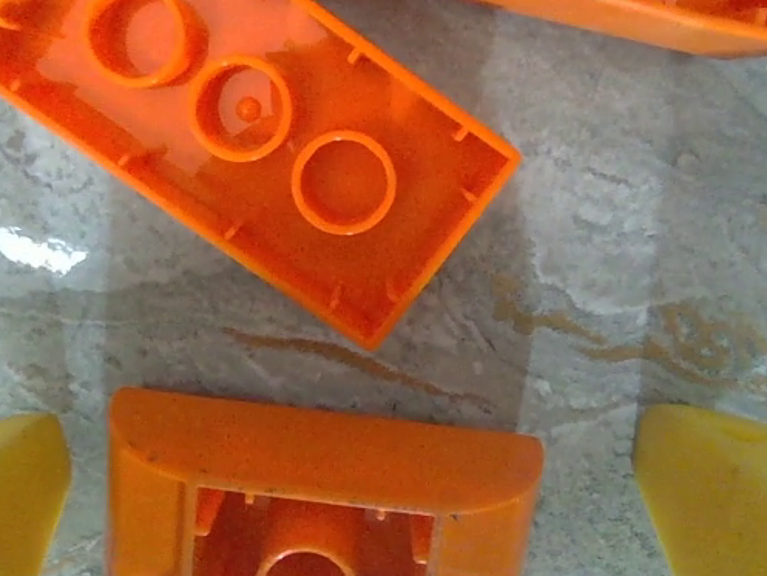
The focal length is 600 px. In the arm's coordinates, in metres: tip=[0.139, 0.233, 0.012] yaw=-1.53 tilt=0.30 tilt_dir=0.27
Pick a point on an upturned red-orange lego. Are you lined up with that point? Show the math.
Upturned red-orange lego: at (321, 459)
Where the gripper would land: (353, 439)
Offset right in the image: about -0.003 m
Offset up in the image: about 0.004 m
Image right, in the arm's axes = (cos(yaw), sin(yaw)) = (cos(-1.53), sin(-1.53)) = (0.041, -0.999)
Image up, in the arm's axes = (-sin(yaw), cos(yaw)) = (0.999, 0.041)
Move = offset right * image right + offset up * image up = -0.003 * (0.041, -0.999) + 0.004 * (0.999, 0.041) = (0.004, 0.003) m
Goal = tip + move = (0.139, 0.233) + (0.004, 0.003) = (0.143, 0.236) m
Length of the move = sqrt(0.004^2 + 0.003^2) = 0.005 m
Lined up (within 0.02 m)? 0.005 < 0.02, so yes
